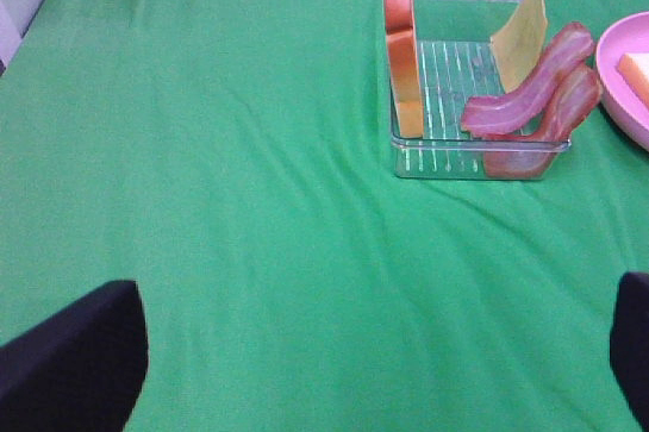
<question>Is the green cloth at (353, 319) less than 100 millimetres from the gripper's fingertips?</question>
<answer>No</answer>
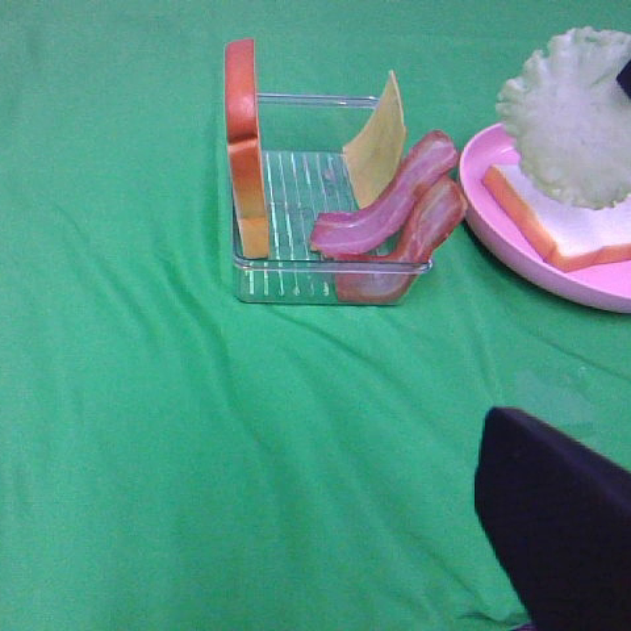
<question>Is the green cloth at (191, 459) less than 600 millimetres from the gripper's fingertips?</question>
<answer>Yes</answer>
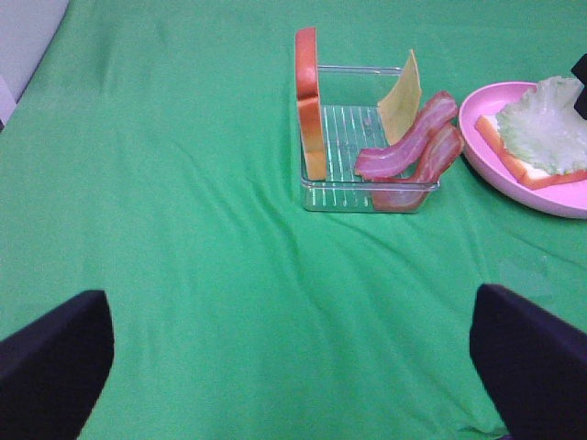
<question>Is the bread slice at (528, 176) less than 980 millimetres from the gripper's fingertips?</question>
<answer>Yes</answer>
